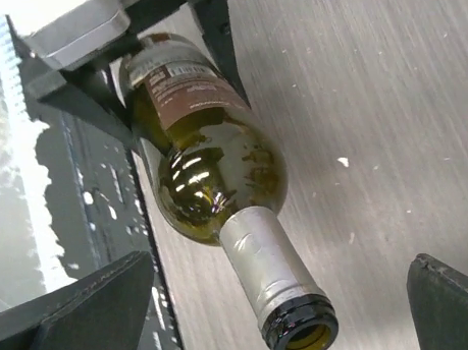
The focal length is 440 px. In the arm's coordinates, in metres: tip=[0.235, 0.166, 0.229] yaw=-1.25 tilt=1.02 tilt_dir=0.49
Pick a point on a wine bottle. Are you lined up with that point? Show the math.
Wine bottle: at (216, 174)
Spot straight below the gripper: (293, 263)
Gap right in the picture ~ -0.043 m
Gap up in the picture ~ 0.043 m
Picture right, in the arm's axes = (cos(yaw), sin(yaw)) = (cos(-1.25), sin(-1.25)) = (0.315, -0.949)
Picture up, in the arm's axes = (-sin(yaw), cos(yaw)) = (0.949, 0.315)
Move = gap right * picture right + gap up * picture up = -0.043 * (0.315, -0.949) + 0.043 * (0.949, 0.315) = (0.027, 0.054) m
Target = tip + move = (0.235, 0.166) + (0.027, 0.054) = (0.262, 0.220) m
Length of the move = sqrt(0.027**2 + 0.054**2) = 0.060 m
Lined up (within 0.02 m)? 0.060 >= 0.02, so no
